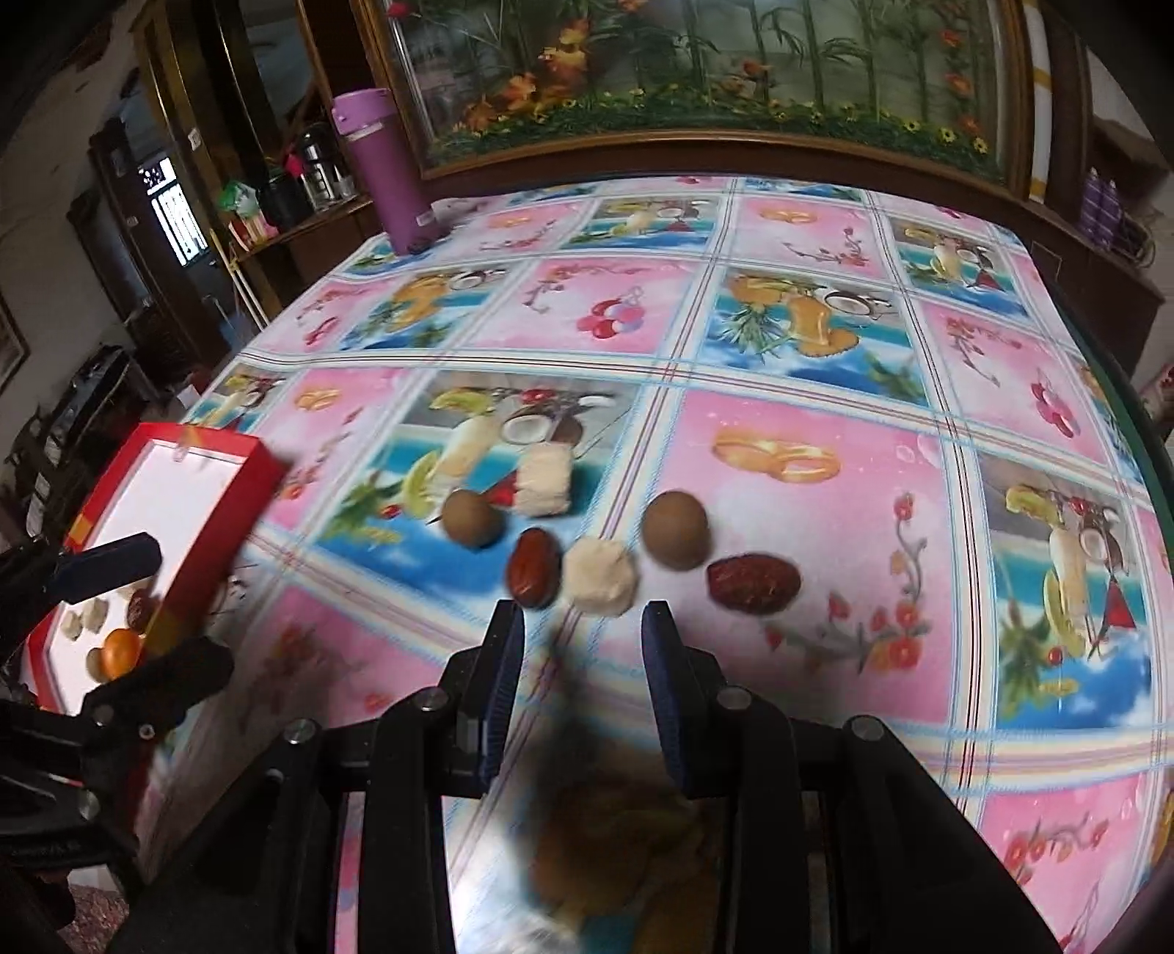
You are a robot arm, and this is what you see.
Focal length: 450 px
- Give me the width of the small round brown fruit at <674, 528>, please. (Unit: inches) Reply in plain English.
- Just about 0.8 in.
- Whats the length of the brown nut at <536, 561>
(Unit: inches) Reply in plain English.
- Probably 1.1 in.
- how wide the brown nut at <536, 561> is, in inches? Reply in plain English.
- It's about 0.7 in across.
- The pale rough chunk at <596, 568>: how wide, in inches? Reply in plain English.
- Just about 0.9 in.
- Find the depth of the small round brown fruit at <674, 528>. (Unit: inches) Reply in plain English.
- Close to 5.4 in.
